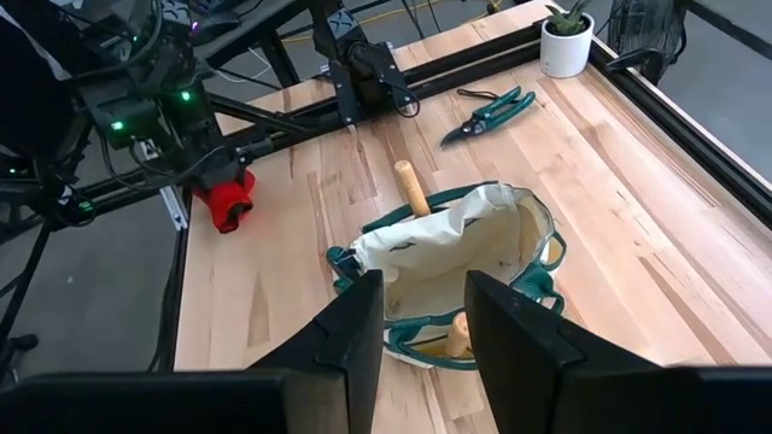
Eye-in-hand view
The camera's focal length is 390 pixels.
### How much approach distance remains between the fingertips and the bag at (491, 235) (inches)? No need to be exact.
Something like 11 inches.

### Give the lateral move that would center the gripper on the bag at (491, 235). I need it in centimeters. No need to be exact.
9 centimeters right, approximately.

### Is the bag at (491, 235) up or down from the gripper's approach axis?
You'd move down.

